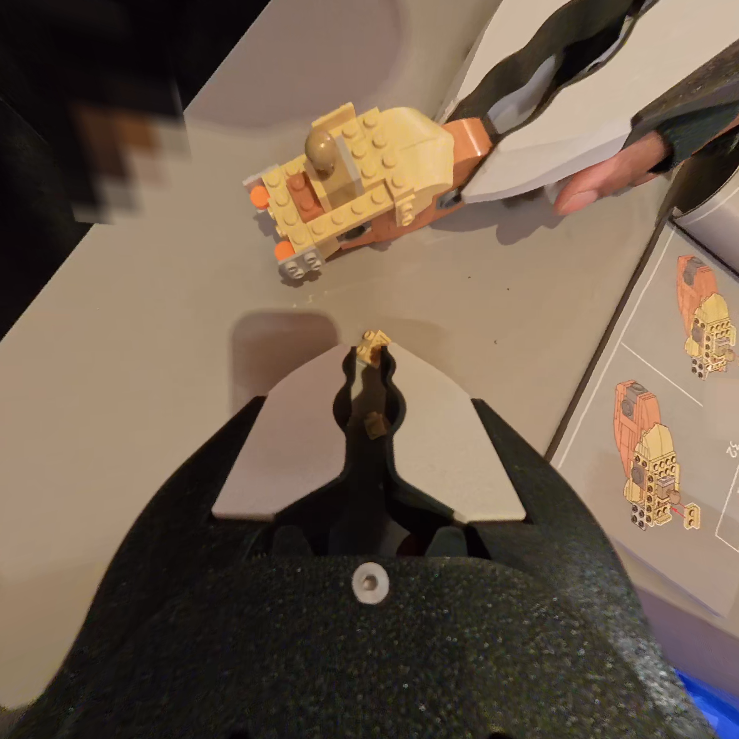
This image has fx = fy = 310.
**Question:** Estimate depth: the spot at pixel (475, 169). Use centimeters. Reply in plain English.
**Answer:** From the viewpoint of this photo, the spot at pixel (475, 169) is 12.7 centimeters away.

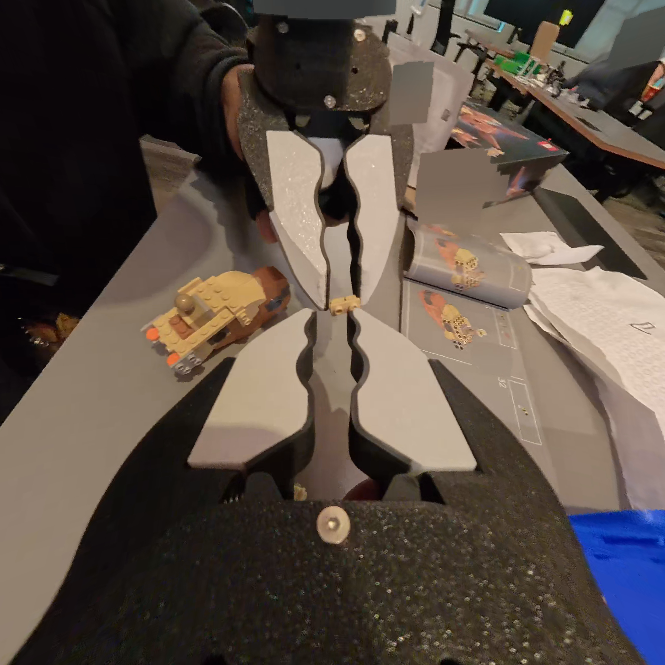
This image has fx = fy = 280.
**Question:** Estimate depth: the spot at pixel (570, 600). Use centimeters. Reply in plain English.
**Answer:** From the viewpoint of this photo, the spot at pixel (570, 600) is 4.5 centimeters away.

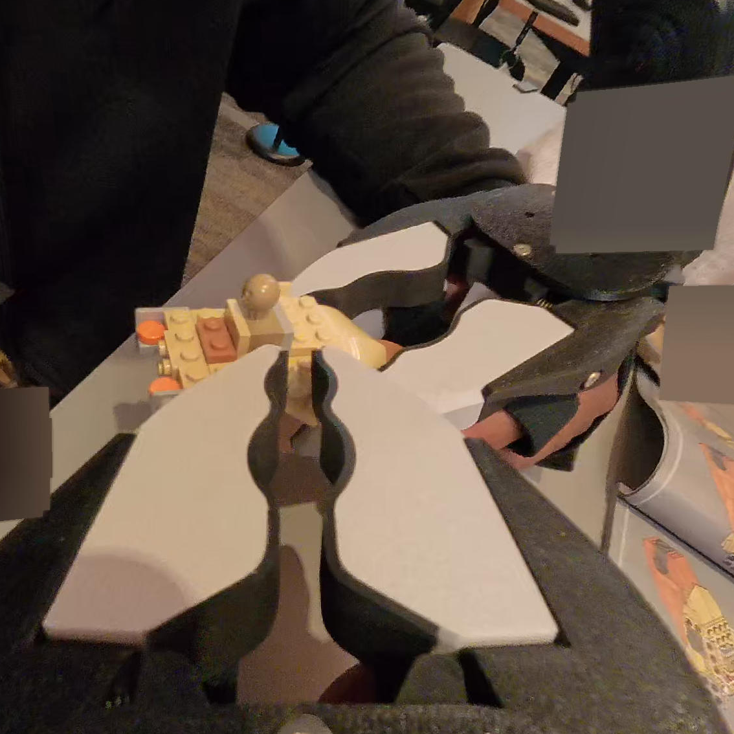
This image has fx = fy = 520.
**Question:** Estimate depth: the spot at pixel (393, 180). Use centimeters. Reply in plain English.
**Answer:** From the viewpoint of this photo, the spot at pixel (393, 180) is 34.7 centimeters away.

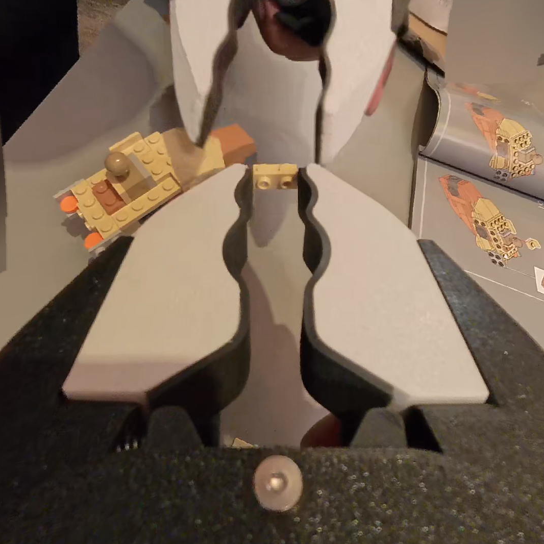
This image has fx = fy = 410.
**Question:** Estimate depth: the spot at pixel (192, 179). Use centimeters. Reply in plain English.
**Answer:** From the viewpoint of this photo, the spot at pixel (192, 179) is 18.6 centimeters away.

